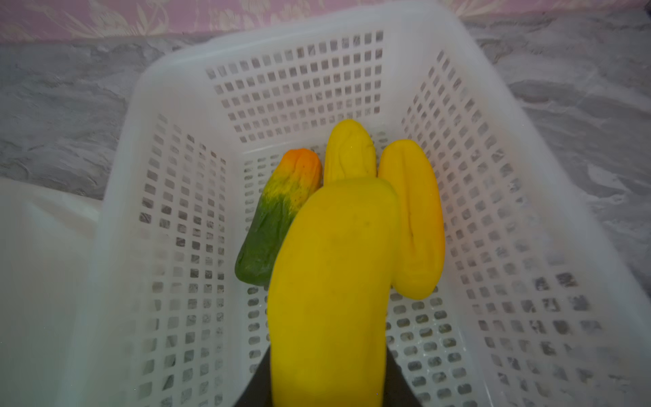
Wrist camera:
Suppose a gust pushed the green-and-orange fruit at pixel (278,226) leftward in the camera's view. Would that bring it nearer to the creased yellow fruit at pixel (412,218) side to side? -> No.
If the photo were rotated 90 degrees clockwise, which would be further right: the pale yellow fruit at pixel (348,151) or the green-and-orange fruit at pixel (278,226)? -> The pale yellow fruit.
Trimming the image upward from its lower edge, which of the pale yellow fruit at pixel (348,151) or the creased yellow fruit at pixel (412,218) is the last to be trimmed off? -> The pale yellow fruit.
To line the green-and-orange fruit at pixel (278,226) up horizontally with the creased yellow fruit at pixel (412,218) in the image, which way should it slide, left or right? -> Right.
